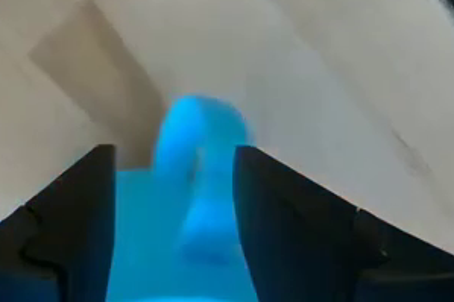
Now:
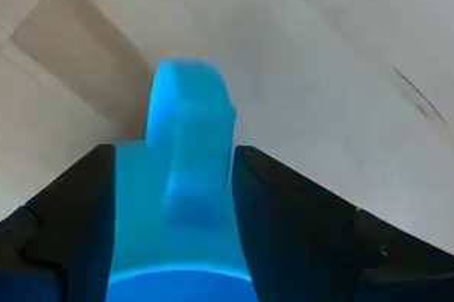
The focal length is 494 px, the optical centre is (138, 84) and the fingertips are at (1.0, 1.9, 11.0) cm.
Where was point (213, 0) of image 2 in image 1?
[228, 39]
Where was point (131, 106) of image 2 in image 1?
[140, 133]
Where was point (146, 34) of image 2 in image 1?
[161, 64]
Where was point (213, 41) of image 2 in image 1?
[223, 78]
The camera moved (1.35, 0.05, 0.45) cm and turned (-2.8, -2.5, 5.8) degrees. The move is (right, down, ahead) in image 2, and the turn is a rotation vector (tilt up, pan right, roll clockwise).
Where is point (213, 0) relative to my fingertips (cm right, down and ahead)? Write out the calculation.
Match in image 1: (228, 39)
Lens distortion: small
Corrected for the turn = (228, 39) rotated by (2.8, 2.5, -5.8) degrees = (245, 4)
Disparity in x = 245 - 213 = 32 px
Pixels from centre = 245 - 138 = 107 px
Depth = (focal length * move right - pixels from centre * move ahead) / disparity = (494 * 1.35 - 107 * 0.45) / 32 = (666.9 - 48.15) / 32 = 618.75 / 32 = 19.3 cm
Right of the camera = (x - centre x) * depth / focal length = (213 - 138) * 19.3 / 494 = 2.9 cm
Down from the camera = (y - centre y) * depth / focal length = (0 - 84) * 19.3 / 494 = -3.3 cm
From the fingertips = (right, down, depth) - fingertips = (2.9, -3.3, 19.3) - (1.0, 1.9, 11.0) = (1.9, -5.2, 8.3) cm
Would closing now pinch that exact spot? no
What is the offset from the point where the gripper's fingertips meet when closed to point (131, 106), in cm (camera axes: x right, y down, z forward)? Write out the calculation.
Match in image 1: (140, 133)
Lens distortion: small
Corrected for the turn = (140, 133) rotated by (2.8, 2.5, -5.8) degrees = (165, 107)
Disparity in x = 165 - 131 = 34 px
Pixels from centre = 165 - 138 = 27 px
Depth = (focal length * move right - pixels from centre * move ahead) / disparity = (494 * 1.35 - 27 * 0.45) / 34 = (666.9 - 12.15) / 34 = 654.75 / 34 = 19.3 cm
Right of the camera = (x - centre x) * depth / focal length = (131 - 138) * 19.3 / 494 = -0.3 cm
Down from the camera = (y - centre y) * depth / focal length = (106 - 84) * 19.3 / 494 = 0.9 cm
From the fingertips = (right, down, depth) - fingertips = (-0.3, 0.9, 19.3) - (1.0, 1.9, 11.0) = (-1.3, -1.0, 8.3) cm
Would closing now pinch that exact spot? no
